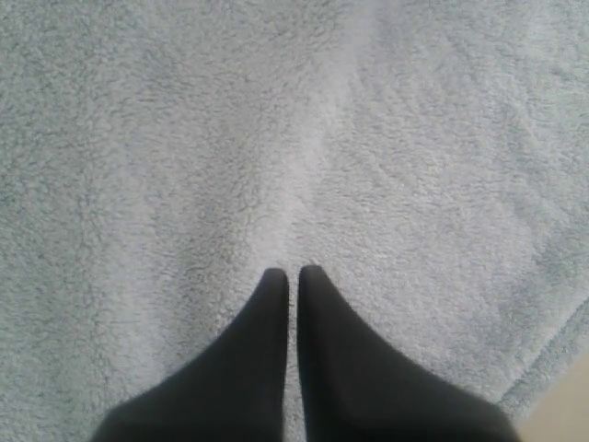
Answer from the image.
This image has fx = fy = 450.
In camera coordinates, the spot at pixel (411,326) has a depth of 195mm.
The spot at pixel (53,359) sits 165mm from the camera.
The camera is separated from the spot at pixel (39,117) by 160mm.
